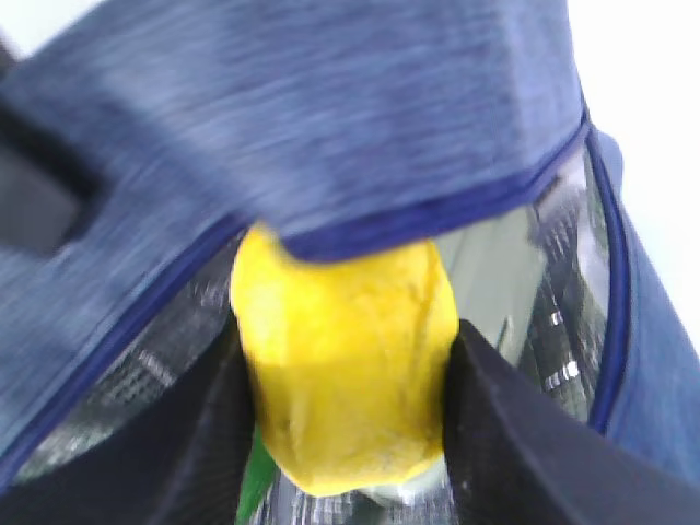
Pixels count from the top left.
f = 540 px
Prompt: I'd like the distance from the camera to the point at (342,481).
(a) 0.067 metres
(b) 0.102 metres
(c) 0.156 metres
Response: b

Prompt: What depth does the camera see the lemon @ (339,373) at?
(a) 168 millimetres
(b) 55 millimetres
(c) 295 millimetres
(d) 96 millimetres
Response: d

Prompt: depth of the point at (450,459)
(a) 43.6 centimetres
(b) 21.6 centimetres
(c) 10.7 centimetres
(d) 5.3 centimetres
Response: c

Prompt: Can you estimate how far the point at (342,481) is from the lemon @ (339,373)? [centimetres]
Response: 2.2 centimetres

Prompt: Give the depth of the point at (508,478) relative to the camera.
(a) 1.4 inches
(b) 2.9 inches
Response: b

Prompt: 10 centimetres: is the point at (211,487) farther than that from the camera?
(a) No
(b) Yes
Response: a

